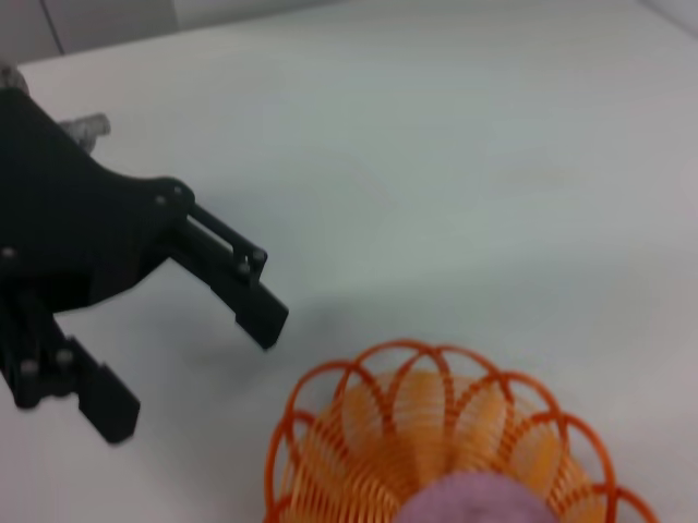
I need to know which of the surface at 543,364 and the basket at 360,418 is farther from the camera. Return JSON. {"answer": "surface at 543,364"}
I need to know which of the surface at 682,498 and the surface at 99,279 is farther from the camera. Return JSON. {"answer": "surface at 682,498"}
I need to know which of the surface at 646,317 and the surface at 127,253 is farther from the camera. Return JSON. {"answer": "surface at 646,317"}
